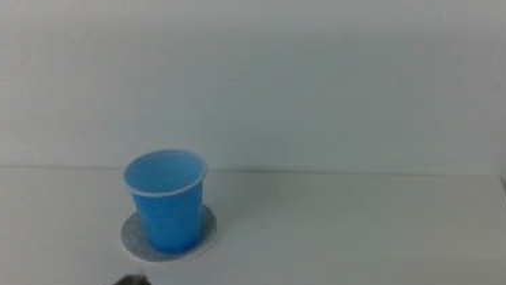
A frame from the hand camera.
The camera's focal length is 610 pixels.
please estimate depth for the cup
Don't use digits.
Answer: Twenty-two inches
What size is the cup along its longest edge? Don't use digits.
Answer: Four inches
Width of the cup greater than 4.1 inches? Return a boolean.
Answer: False
